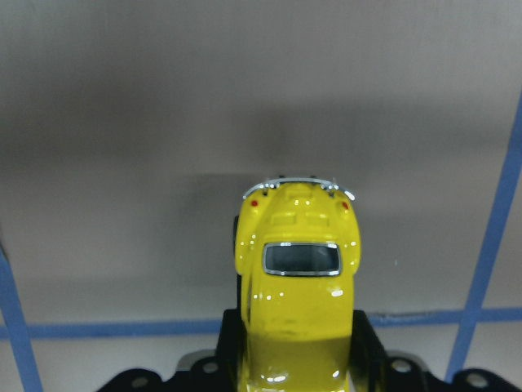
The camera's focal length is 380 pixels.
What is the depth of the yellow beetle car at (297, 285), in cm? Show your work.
True span ≈ 4.0 cm
Endpoints: (241, 285), (352, 285)
Span in the image = 352 − 241 = 111 px
Depth = focal length × true span / span in the image = 380 × 4.0 / 111 = 13.7 cm
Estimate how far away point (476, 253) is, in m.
0.201
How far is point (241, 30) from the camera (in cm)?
15.0
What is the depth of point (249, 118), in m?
0.163
